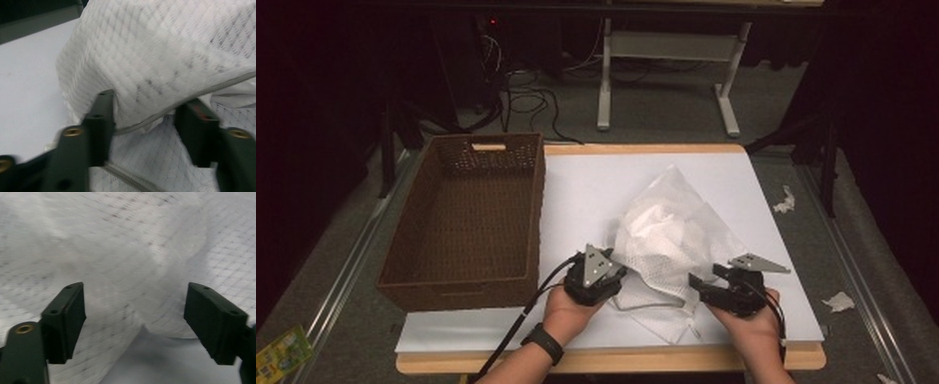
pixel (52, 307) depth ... 8 cm
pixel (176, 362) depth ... 12 cm
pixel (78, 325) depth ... 9 cm
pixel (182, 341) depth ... 12 cm
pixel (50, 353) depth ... 7 cm
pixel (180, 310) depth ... 12 cm
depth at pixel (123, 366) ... 12 cm
